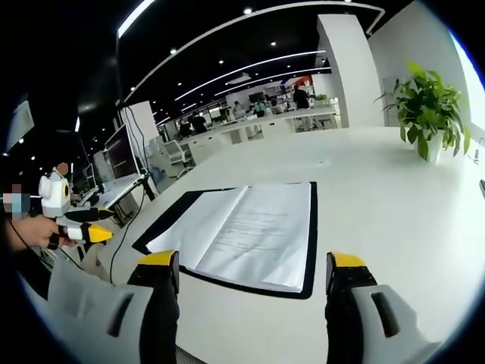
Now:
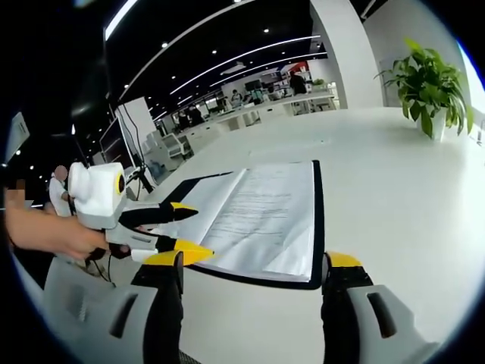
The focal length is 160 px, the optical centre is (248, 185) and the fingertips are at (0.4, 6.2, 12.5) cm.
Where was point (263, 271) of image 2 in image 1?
[261, 282]
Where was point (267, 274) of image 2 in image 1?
[265, 284]
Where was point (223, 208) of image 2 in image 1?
[226, 224]
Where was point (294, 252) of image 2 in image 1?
[289, 266]
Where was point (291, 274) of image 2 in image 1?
[286, 285]
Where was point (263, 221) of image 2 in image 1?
[262, 237]
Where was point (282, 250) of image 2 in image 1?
[279, 264]
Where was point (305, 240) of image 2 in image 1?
[299, 257]
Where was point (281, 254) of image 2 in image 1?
[278, 268]
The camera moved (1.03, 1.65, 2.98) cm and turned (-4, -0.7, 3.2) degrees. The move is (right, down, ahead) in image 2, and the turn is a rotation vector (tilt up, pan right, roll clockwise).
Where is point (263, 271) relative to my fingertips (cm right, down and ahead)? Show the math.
Same point in image 1: (261, 282)
Lens distortion: too large to triangulate
Depth ≈ 17.8 cm
Right of the camera ≈ 1.8 cm
Down from the camera ≈ 10.8 cm
Offset = (right, down, depth) - fingertips = (1.8, 10.8, 17.8) - (0.4, 6.2, 12.5) = (1.4, 4.6, 5.3) cm
Between the fingers? no
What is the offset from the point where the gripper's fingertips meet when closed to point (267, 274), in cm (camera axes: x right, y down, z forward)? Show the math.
Same point in image 1: (265, 284)
Lens distortion: too large to triangulate
Depth ≈ 17.6 cm
Right of the camera ≈ 2.3 cm
Down from the camera ≈ 11.0 cm
Offset = (right, down, depth) - fingertips = (2.3, 11.0, 17.6) - (0.4, 6.2, 12.5) = (1.9, 4.8, 5.1) cm
Between the fingers? no
